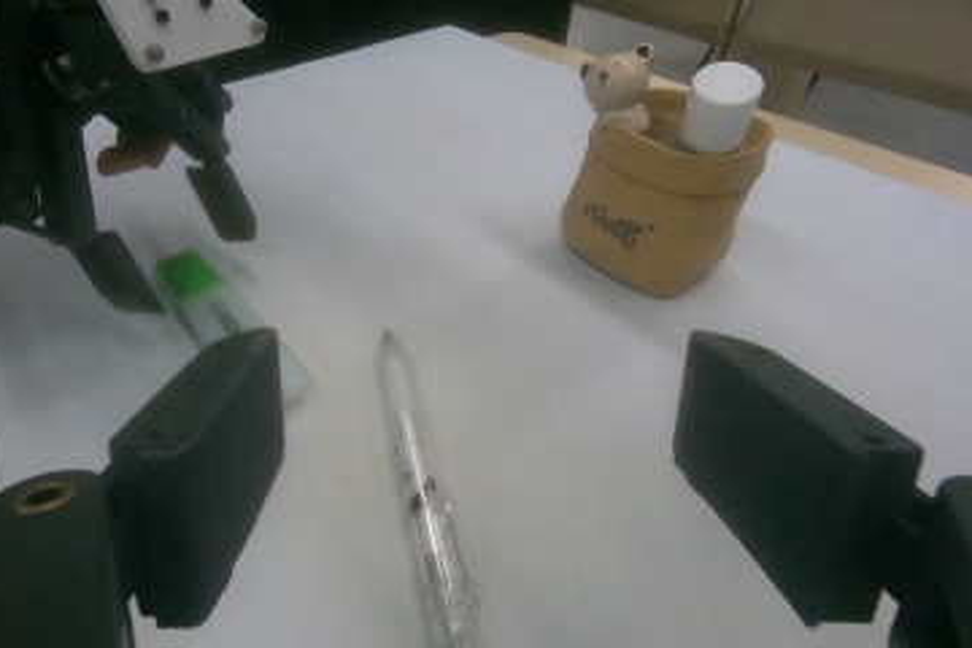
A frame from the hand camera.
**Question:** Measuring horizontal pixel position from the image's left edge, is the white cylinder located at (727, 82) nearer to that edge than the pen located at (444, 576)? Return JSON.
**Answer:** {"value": "no"}

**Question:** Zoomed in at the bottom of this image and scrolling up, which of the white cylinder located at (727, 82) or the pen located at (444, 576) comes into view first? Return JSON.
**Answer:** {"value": "the pen"}

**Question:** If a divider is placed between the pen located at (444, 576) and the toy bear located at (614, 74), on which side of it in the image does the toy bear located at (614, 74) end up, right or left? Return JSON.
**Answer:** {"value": "right"}

